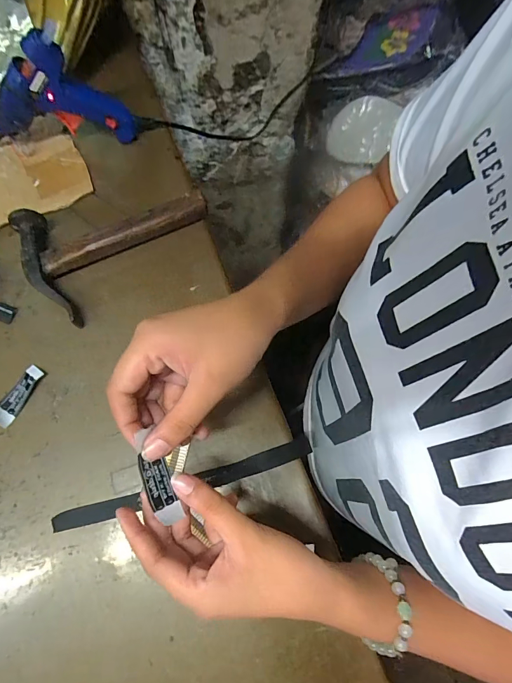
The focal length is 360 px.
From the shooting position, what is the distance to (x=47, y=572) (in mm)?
264

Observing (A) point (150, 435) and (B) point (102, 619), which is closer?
(A) point (150, 435)

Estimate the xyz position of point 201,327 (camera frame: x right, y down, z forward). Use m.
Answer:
(-0.033, -0.004, 0.207)

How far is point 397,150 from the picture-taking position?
0.304 metres

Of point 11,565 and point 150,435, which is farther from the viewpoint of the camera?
point 11,565

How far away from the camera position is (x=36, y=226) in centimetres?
36.2

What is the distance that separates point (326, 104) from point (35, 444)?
0.730 metres

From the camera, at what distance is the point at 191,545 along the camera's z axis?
0.224m

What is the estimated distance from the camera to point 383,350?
0.217 m

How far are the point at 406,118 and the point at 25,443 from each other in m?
0.408

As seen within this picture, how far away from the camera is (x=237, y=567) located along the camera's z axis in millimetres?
185

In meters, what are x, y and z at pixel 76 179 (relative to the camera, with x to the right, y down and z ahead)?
(-0.192, -0.162, 0.403)

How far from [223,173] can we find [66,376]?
43.5 centimetres

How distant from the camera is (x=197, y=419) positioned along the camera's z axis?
0.667 feet

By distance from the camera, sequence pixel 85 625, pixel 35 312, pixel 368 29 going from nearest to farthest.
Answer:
pixel 85 625 < pixel 35 312 < pixel 368 29

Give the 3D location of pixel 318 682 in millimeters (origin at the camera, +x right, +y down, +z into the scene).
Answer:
(51, 279, 245)

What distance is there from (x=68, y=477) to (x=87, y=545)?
63 mm

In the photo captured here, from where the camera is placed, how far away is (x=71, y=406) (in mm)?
320

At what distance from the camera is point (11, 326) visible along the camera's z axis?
34.5 cm

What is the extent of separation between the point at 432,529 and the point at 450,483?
0.030 metres

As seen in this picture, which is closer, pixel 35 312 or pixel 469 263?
pixel 469 263

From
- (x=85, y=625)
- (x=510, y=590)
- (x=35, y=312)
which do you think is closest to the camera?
(x=510, y=590)

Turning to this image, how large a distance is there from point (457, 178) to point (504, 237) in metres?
0.041
